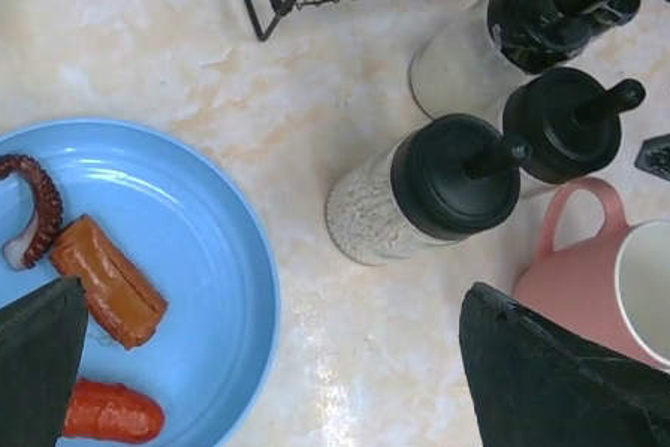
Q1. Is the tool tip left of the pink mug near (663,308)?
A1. Yes.

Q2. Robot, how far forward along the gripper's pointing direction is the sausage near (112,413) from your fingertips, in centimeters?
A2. About 5.0 centimeters, forward only.

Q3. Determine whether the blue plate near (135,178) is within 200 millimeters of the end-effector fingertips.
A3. No.

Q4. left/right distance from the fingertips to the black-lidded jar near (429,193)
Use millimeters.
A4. Roughly 78 millimeters right for the black-lidded jar near (429,193).

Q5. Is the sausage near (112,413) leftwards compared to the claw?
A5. Yes.

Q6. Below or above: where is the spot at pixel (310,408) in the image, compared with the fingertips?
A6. The spot at pixel (310,408) appears below the fingertips in the image.

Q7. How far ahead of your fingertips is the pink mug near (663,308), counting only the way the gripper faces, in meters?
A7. About 0.128 meters.

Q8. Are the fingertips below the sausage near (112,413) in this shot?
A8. No.

